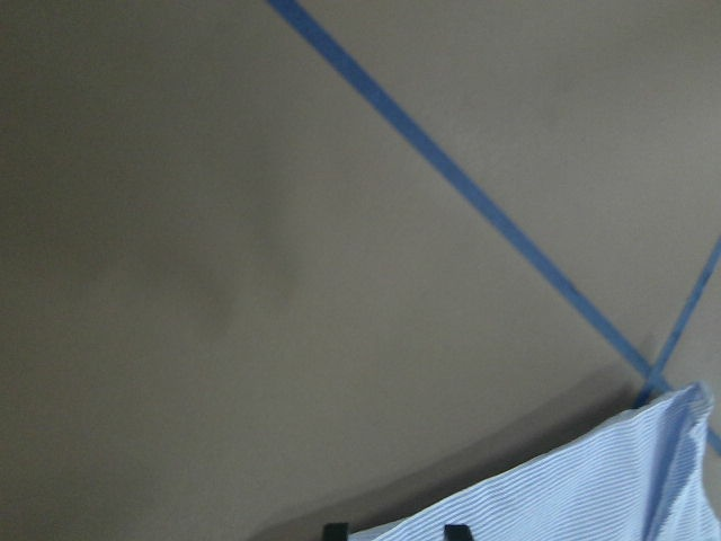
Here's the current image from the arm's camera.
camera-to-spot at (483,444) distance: 10.6 inches
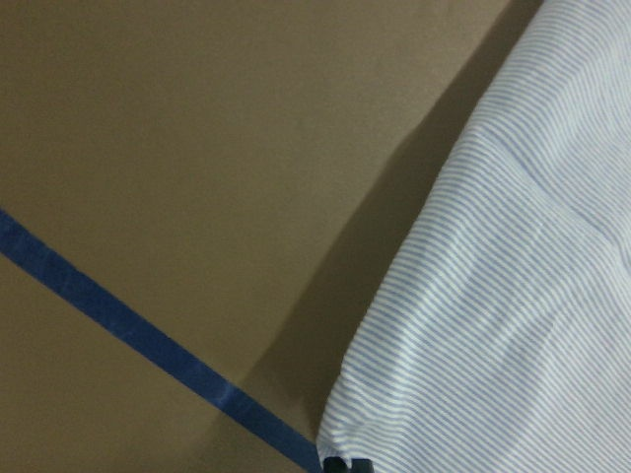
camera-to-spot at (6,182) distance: 5.4 inches
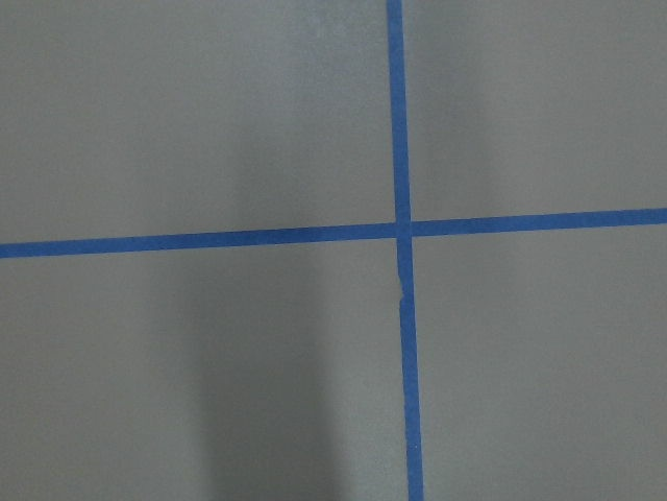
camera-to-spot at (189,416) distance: 12.8 inches
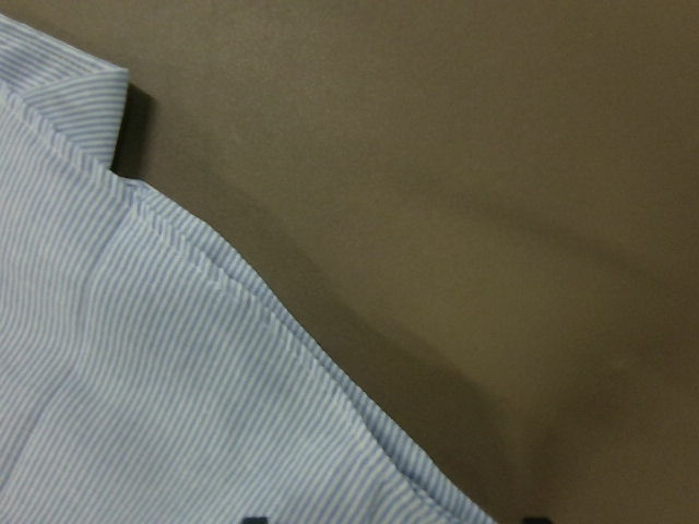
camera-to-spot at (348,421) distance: 6.0 inches
